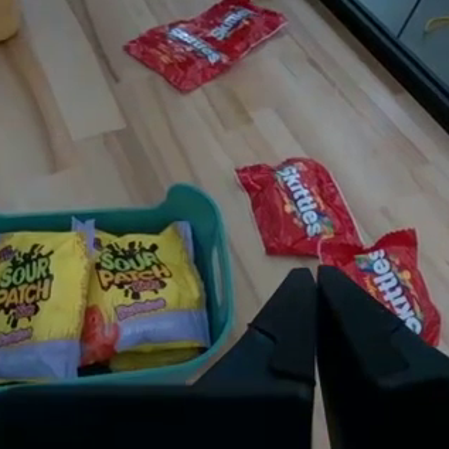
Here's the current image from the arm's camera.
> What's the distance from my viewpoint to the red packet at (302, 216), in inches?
12.4 inches
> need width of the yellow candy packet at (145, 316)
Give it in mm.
58 millimeters
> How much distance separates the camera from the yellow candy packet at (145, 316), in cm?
22.9 centimeters
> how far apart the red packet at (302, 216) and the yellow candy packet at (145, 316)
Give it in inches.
5.2 inches
